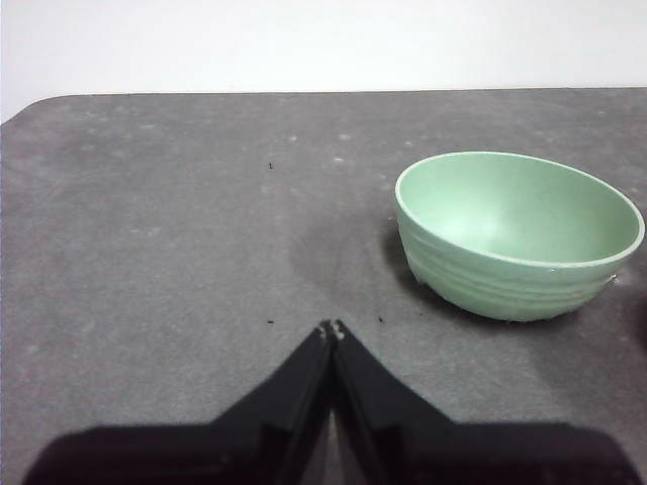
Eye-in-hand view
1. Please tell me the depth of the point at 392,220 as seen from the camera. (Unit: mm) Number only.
418
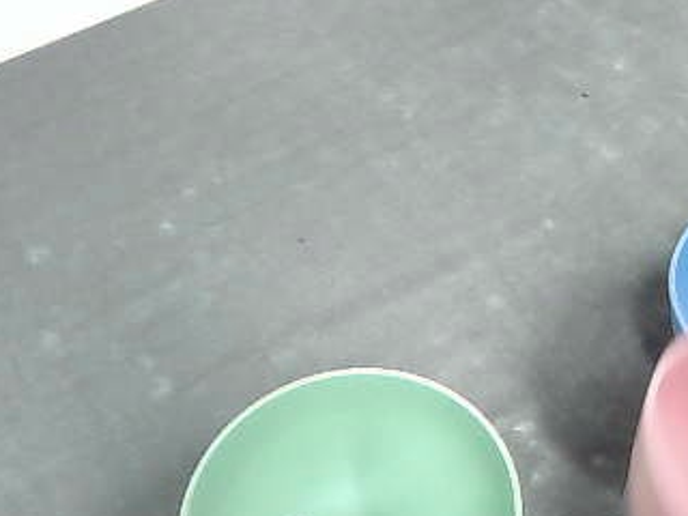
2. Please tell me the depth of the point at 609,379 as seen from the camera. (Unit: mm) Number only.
530
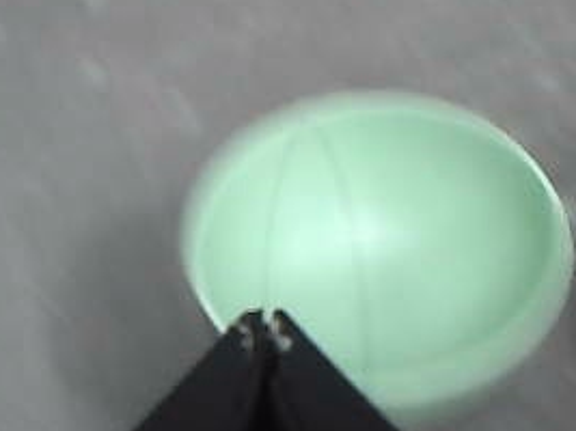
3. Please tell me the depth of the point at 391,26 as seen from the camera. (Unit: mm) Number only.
583
